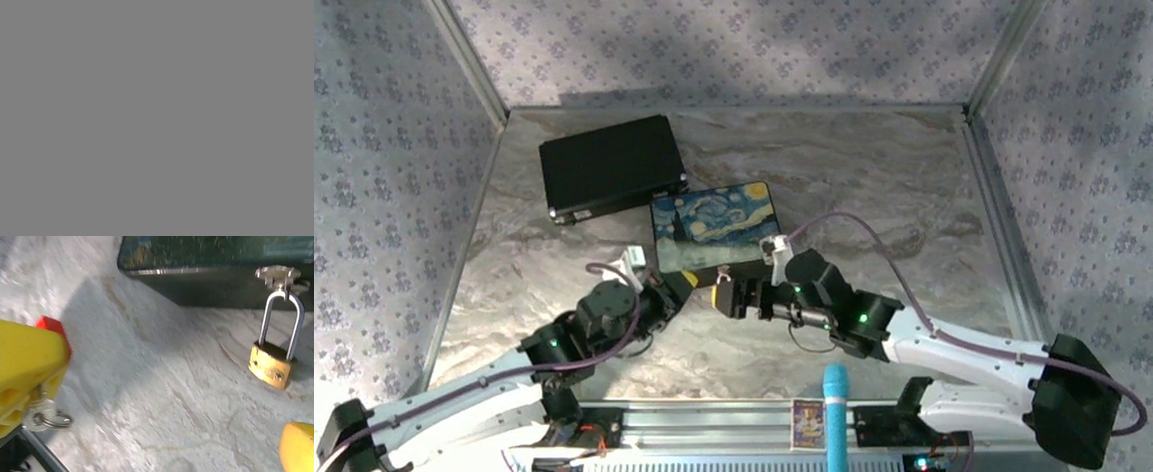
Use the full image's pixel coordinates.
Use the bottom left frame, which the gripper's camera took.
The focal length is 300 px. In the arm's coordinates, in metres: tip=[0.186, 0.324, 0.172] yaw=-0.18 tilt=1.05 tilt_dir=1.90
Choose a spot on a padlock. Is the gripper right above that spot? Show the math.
Padlock: at (269, 363)
Where the gripper would land: (281, 446)
Gap right in the image ≈ 0.010 m, after correcting for the viewing angle (in raw pixels, the point is left of the landing spot)
Gap up in the image ≈ 0.052 m
Image right, in the arm's axes = (cos(yaw), sin(yaw)) = (cos(-0.18), sin(-0.18)) = (0.984, -0.179)
Image up, in the arm's axes = (-sin(yaw), cos(yaw)) = (0.179, 0.984)
Move = gap right × image right + gap up × image up = 0.010 × (0.984, -0.179) + 0.052 × (0.179, 0.984) = (0.019, 0.049) m
Goal = tip + move = (0.186, 0.324) + (0.019, 0.049) = (0.205, 0.373) m
Length of the move = √(0.019² + 0.049²) = 0.053 m
Lined up (within 0.02 m)? 0.053 ≥ 0.02, so no
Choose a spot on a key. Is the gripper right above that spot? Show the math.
Key: at (46, 412)
Where the gripper would land: (281, 446)
Gap right in the image ≈ -0.054 m
Gap up in the image ≈ 0.014 m
Image right, in the arm's axes = (cos(yaw), sin(yaw)) = (cos(-0.18), sin(-0.18)) = (0.984, -0.179)
Image up, in the arm's axes = (-sin(yaw), cos(yaw)) = (0.179, 0.984)
Move = gap right × image right + gap up × image up = -0.054 × (0.984, -0.179) + 0.014 × (0.179, 0.984) = (-0.051, 0.023) m
Goal = tip + move = (0.186, 0.324) + (-0.051, 0.023) = (0.135, 0.347) m
Length of the move = √((-0.051)² + 0.023²) = 0.056 m
Lined up (within 0.02 m)? 0.056 ≥ 0.02, so no
